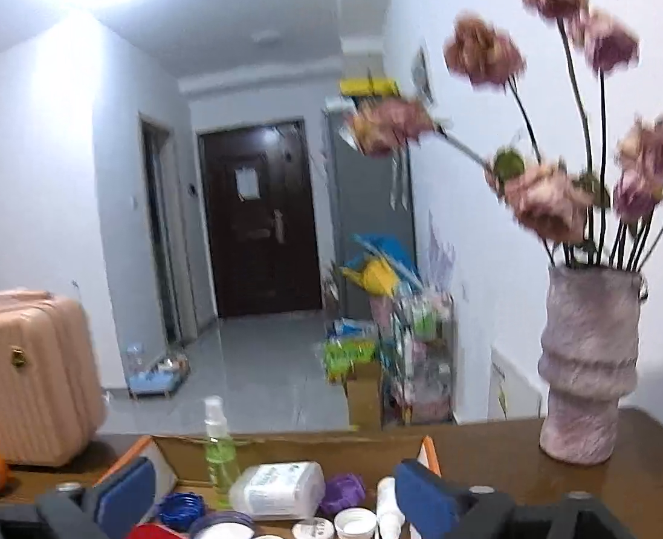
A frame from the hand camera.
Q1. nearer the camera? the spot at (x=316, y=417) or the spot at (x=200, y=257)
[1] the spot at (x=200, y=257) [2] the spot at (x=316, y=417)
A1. [2] the spot at (x=316, y=417)

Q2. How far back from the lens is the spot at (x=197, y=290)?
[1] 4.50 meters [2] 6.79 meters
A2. [1] 4.50 meters

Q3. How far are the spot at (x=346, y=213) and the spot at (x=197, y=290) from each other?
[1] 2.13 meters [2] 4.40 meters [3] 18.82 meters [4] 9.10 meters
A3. [1] 2.13 meters

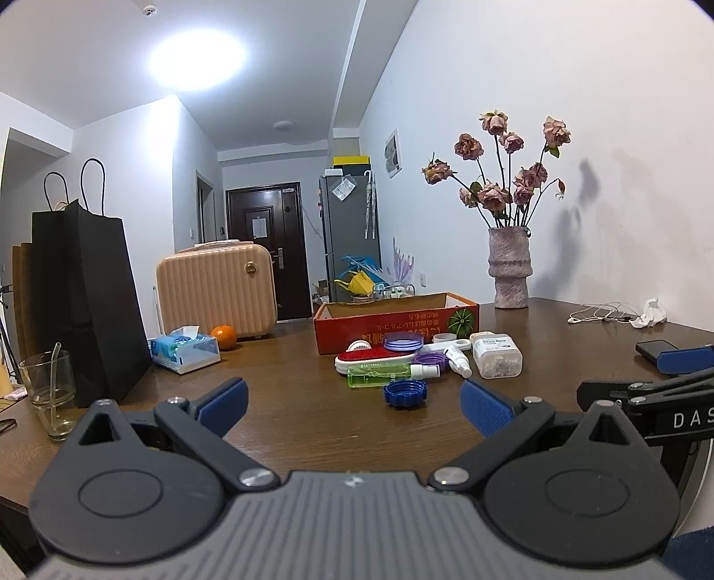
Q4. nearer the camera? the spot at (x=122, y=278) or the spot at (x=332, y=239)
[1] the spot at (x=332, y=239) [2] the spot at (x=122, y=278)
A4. [2] the spot at (x=122, y=278)

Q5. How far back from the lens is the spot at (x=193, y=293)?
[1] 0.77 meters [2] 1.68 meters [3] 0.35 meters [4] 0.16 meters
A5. [1] 0.77 meters

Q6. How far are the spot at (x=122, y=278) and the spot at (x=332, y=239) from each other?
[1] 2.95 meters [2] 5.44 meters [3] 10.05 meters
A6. [1] 2.95 meters

